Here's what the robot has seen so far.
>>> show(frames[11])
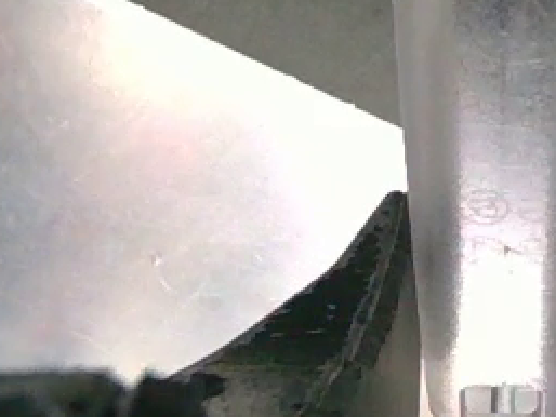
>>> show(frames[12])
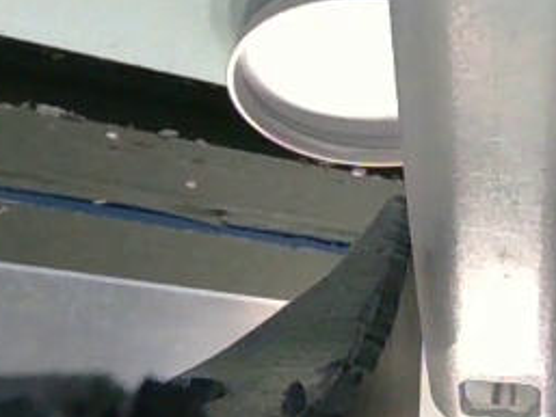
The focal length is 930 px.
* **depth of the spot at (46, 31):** 28.6 cm
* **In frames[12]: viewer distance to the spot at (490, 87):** 9.7 cm
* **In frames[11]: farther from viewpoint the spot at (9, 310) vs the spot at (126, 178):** the spot at (9, 310)
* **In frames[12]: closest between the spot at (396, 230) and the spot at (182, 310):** the spot at (396, 230)
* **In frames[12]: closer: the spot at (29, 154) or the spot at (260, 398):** the spot at (260, 398)
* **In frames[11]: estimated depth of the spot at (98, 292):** 47.1 cm
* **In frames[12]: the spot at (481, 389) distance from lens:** 13.4 cm
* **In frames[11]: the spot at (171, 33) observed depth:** 31.8 cm
